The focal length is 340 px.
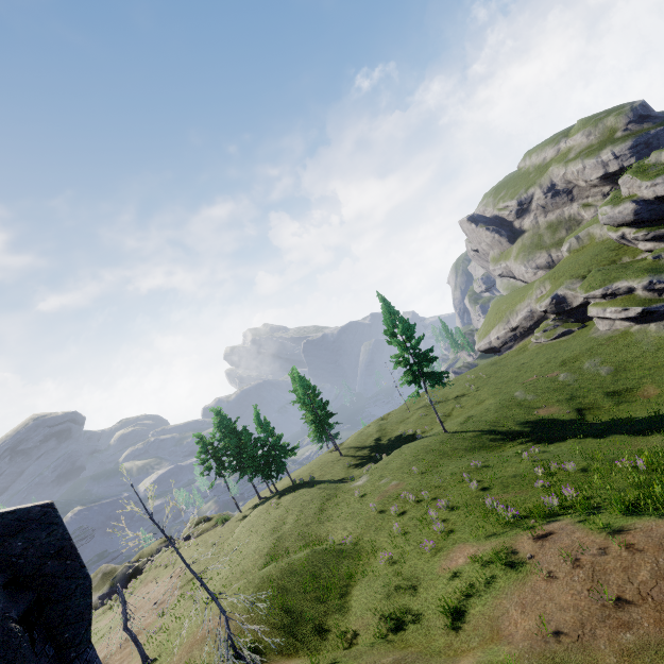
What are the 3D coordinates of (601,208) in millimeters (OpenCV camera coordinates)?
(32671, -14872, 41254)

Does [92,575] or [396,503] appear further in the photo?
[92,575]

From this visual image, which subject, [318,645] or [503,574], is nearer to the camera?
[503,574]

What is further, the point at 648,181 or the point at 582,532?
the point at 648,181

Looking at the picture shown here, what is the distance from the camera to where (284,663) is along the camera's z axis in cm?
1350

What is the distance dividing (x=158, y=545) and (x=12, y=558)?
5521 cm

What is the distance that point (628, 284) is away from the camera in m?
37.0

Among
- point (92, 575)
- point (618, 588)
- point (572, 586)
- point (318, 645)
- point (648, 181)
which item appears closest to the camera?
point (618, 588)

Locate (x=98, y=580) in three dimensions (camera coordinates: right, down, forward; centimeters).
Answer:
(-3584, 3817, 5202)

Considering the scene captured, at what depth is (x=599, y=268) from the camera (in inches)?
1662

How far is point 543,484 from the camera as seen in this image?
18682 millimetres

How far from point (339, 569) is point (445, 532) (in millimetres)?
6279

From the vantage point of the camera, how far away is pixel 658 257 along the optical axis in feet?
120

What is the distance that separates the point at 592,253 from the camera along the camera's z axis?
4817 cm

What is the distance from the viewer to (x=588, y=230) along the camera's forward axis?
52.8 meters

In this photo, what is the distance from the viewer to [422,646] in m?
12.0

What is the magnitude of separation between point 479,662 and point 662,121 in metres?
76.2

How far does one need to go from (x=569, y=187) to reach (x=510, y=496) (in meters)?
65.3

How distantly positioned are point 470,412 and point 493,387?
5.91 meters

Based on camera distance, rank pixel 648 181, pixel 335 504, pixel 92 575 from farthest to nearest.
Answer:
pixel 92 575 > pixel 648 181 > pixel 335 504

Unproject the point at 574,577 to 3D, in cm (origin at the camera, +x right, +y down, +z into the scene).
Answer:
(787, 800, 1107)

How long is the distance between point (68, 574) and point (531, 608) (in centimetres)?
1310

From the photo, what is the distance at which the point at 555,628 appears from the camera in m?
9.87
